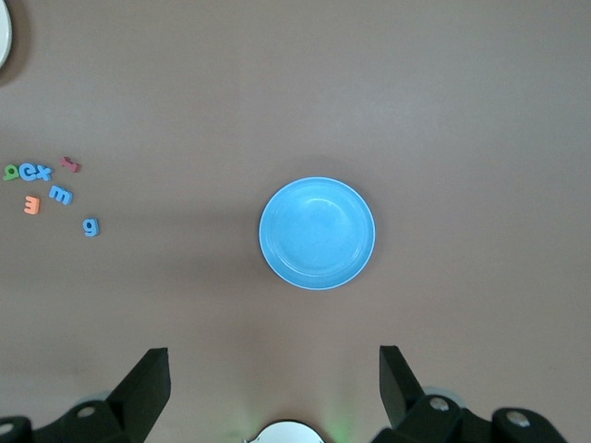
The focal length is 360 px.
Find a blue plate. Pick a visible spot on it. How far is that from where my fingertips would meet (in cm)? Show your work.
Where the fingertips would meet: at (274, 353), depth ≈ 16.4 cm
Blue plate: at (317, 233), depth ≈ 63.1 cm
Ahead = object depth - fingertip depth = 63.1 - 16.4 = 46.7 cm
Right of the fingertips ≈ 4.5 cm
Down from the fingertips ≈ -4.2 cm
Total distance = sqrt(ahead^2 + right^2 + down^2) = sqrt(46.7^2 + 4.5^2 + (-4.2)^2) = 47.1 cm
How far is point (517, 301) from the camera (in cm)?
63.3
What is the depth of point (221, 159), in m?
0.62
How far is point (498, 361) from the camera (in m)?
0.66
